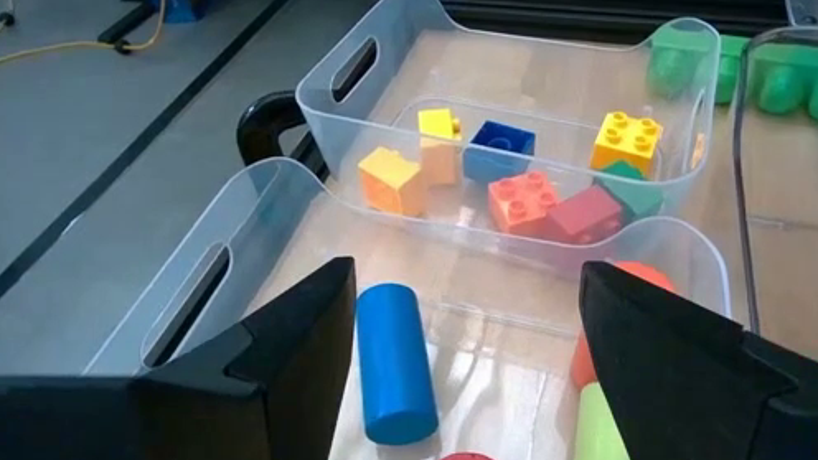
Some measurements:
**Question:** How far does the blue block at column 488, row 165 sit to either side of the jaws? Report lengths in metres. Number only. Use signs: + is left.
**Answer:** -0.028

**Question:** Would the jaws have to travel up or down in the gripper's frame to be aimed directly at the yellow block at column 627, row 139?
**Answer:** down

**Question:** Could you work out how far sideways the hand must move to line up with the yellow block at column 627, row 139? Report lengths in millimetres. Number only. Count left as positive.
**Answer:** -117

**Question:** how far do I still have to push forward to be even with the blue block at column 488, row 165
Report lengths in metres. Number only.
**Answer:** 0.145

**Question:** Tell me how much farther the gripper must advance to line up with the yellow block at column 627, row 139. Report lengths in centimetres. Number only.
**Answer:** 20.6

